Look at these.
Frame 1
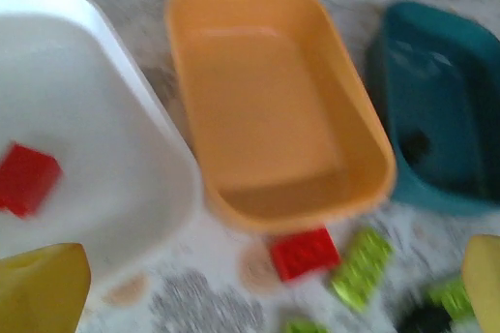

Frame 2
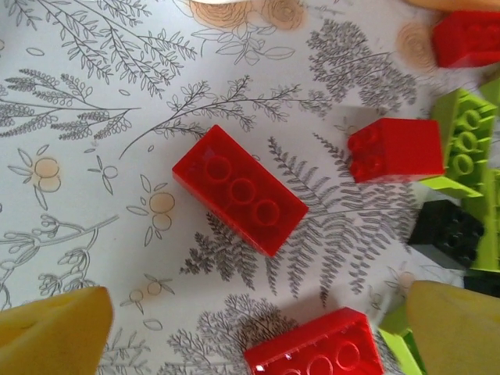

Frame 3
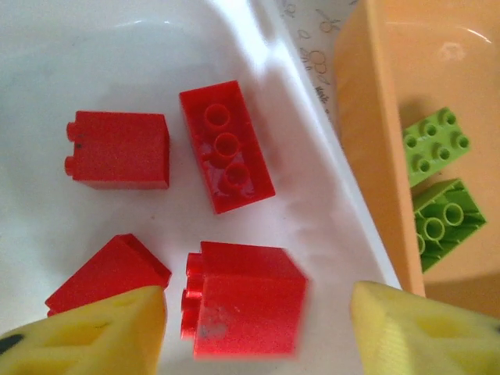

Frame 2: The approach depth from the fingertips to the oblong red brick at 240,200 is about 62mm.
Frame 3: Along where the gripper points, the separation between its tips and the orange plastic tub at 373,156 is 67mm.
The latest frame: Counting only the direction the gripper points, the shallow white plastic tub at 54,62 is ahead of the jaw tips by 105mm.
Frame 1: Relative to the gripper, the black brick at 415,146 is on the right.
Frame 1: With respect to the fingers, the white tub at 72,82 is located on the left.
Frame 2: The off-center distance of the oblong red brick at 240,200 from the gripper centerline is 8mm to the left.
